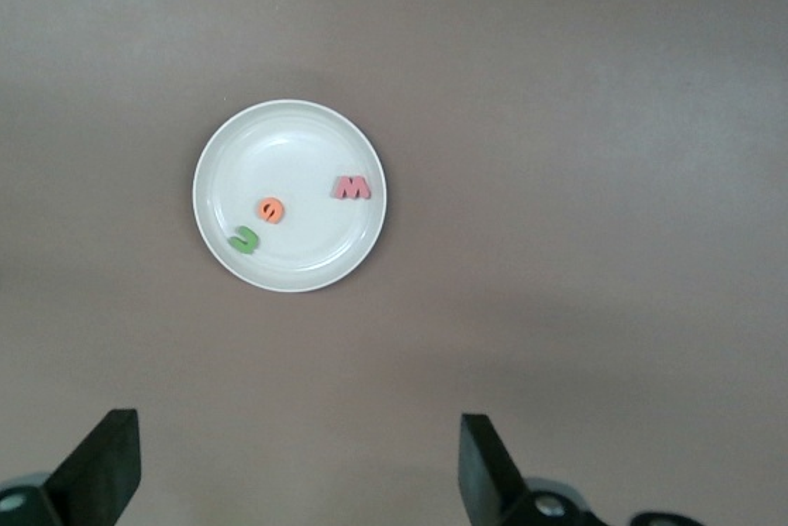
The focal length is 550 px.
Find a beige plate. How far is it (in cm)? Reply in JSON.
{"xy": [295, 147], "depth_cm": 57.0}
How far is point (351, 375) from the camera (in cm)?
61.7
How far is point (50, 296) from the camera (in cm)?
61.1
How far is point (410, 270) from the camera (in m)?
0.60
